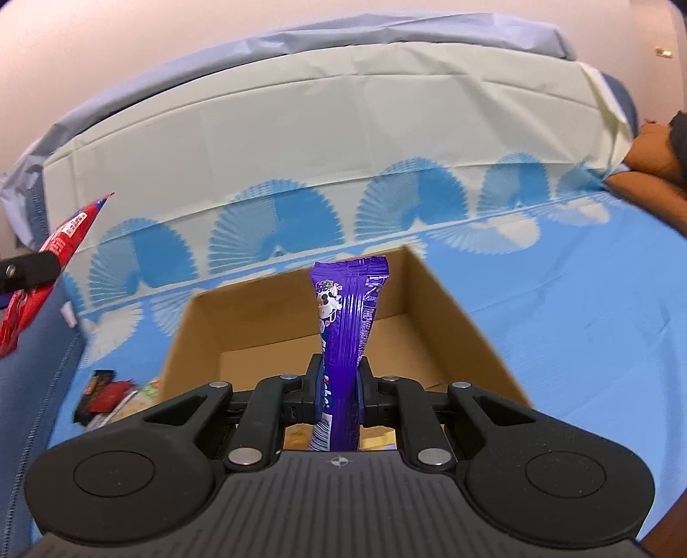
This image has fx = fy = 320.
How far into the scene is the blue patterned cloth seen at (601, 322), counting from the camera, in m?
Approximately 0.356 meters.

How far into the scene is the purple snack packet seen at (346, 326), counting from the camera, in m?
Approximately 0.122 meters.

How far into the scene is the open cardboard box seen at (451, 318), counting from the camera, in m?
Approximately 0.292 meters.

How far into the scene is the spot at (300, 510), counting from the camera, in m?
Approximately 0.043 meters.

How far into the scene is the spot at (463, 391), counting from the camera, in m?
Approximately 0.085 meters.

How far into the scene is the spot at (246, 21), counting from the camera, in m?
Approximately 0.537 meters.

